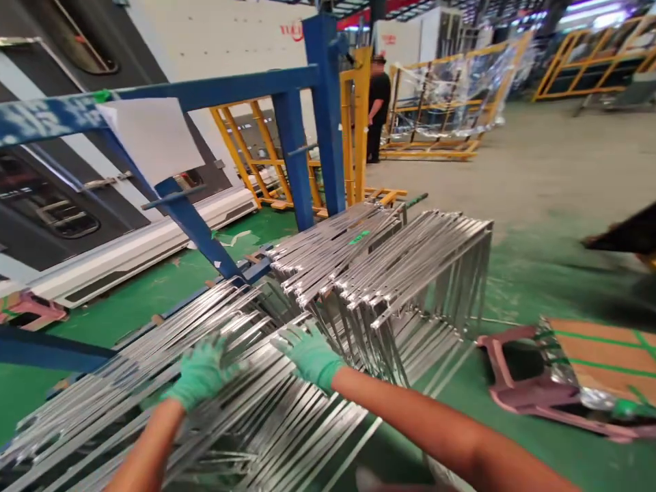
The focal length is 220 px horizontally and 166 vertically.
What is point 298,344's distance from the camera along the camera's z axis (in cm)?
44.4

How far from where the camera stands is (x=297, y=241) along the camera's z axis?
0.787 metres

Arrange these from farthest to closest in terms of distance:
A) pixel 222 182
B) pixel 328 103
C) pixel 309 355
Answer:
1. pixel 222 182
2. pixel 328 103
3. pixel 309 355

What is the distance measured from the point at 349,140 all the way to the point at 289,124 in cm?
114.0

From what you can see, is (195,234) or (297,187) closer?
(195,234)

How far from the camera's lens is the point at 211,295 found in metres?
0.585

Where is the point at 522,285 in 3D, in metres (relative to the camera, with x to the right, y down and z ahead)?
(1.388, 0.386, 1.839)

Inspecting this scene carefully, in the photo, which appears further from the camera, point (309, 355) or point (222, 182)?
point (222, 182)

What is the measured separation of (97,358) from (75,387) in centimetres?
7.0

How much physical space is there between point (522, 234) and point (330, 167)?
7.750 ft

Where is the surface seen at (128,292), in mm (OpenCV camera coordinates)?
(-1913, 599, 1768)

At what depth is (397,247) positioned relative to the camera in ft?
2.295

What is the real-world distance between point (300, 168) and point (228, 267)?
1.549ft

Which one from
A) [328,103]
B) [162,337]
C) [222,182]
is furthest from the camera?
[222,182]

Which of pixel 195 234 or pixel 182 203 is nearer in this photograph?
pixel 182 203

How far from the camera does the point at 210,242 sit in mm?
535

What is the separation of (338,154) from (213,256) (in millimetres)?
589

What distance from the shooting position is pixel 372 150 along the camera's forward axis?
3098 mm

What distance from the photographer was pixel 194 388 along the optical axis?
12.06 inches

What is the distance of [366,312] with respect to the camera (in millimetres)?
572

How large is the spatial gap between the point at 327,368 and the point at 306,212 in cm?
63.8

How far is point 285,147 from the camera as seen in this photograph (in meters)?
0.621

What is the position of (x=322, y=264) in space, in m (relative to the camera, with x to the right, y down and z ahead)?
(-0.019, 0.074, 0.649)
